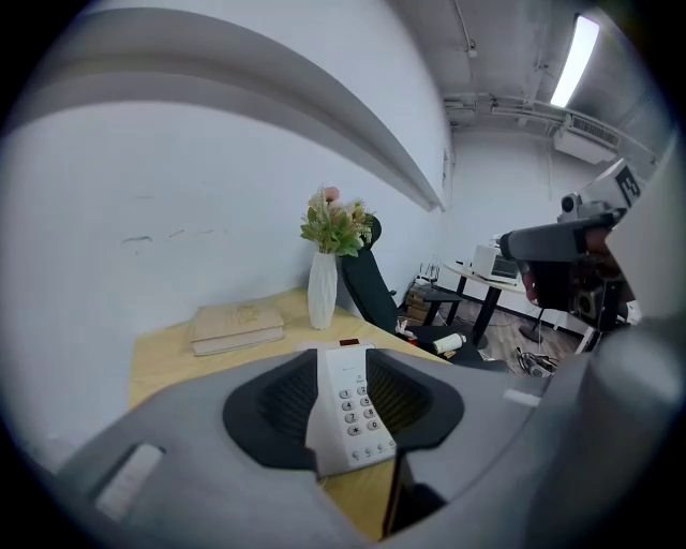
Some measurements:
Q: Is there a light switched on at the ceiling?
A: Yes, there is.
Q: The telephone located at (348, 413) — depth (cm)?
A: 19.5
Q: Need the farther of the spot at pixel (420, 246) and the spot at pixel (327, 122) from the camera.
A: spot at pixel (420, 246)
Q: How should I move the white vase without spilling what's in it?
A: Hold it upright by its body with a gentle but steady grip.
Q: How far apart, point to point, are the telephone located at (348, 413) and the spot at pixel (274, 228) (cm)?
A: 54.4
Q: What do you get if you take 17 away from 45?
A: Taking 17 away from 45 leaves 28.
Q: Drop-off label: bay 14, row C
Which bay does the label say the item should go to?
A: Bay 14
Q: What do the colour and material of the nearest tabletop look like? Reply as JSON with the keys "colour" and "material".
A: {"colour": "light yellow-brown", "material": "looks like wood"}
